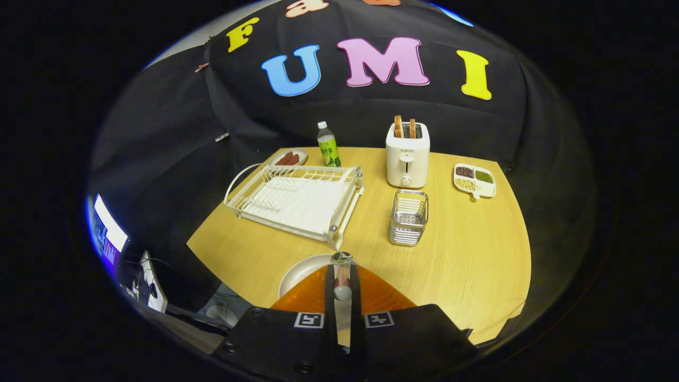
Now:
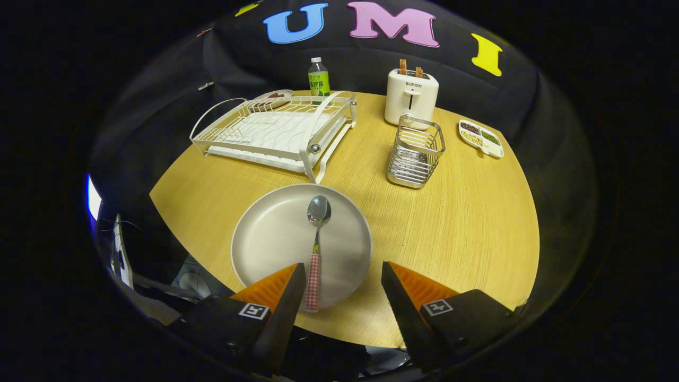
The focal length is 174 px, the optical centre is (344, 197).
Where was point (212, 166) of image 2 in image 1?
[248, 228]
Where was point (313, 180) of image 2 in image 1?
[334, 247]
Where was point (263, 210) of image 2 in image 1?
[301, 270]
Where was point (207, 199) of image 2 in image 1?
[249, 257]
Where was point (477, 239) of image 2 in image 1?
[462, 278]
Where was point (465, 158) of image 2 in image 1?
[457, 206]
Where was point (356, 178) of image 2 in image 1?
[367, 242]
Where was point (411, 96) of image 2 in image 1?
[407, 162]
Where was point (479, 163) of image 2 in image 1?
[471, 208]
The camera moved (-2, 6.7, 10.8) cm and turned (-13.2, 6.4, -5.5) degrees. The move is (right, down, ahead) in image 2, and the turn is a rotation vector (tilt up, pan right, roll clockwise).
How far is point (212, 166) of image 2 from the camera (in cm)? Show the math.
Match in image 1: (248, 228)
Lens distortion: too large to triangulate
Estimated depth: about 36.5 cm
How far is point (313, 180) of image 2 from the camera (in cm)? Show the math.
Match in image 1: (334, 247)
Lens distortion: too large to triangulate
Estimated depth: about 28.4 cm
